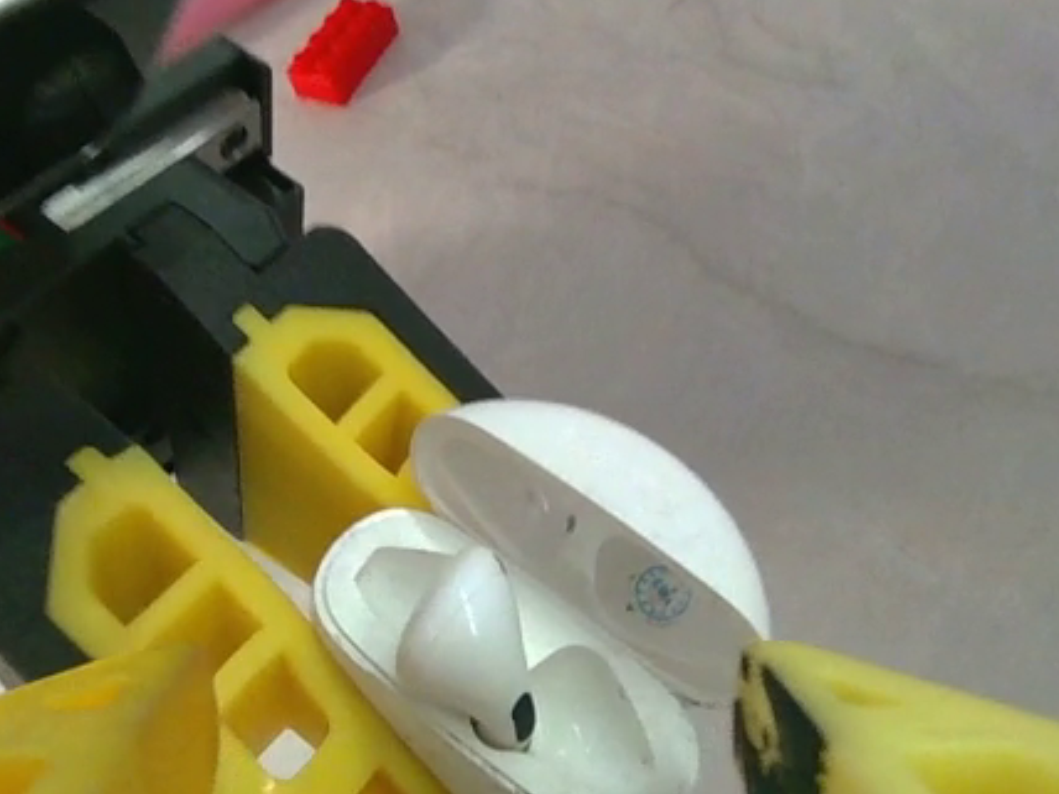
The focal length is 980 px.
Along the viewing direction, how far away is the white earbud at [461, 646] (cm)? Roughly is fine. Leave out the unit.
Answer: 10
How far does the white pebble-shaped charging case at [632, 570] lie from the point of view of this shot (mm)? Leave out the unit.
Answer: 105
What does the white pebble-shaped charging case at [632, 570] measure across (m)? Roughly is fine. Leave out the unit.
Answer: 0.04
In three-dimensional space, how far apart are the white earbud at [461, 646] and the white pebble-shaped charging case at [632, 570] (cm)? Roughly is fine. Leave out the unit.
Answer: 2
